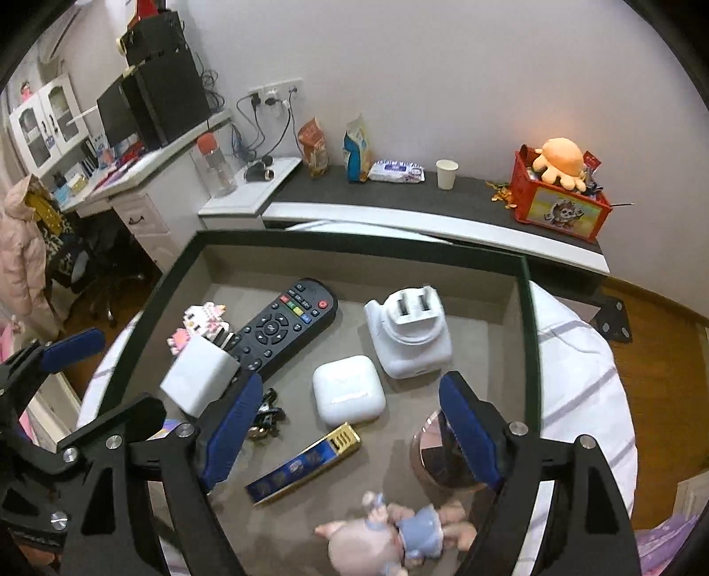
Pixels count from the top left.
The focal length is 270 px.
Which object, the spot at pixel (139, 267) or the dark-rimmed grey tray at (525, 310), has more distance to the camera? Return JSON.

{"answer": "spot at pixel (139, 267)"}

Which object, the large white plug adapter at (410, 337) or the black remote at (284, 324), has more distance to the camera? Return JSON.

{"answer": "black remote"}

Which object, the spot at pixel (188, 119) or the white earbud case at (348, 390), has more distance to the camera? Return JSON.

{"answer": "spot at pixel (188, 119)"}

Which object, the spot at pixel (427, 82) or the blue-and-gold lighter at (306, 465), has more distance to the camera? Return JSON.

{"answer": "spot at pixel (427, 82)"}

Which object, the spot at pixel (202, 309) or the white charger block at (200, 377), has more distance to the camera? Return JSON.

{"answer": "spot at pixel (202, 309)"}

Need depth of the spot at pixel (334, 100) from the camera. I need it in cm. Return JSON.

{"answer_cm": 79.3}

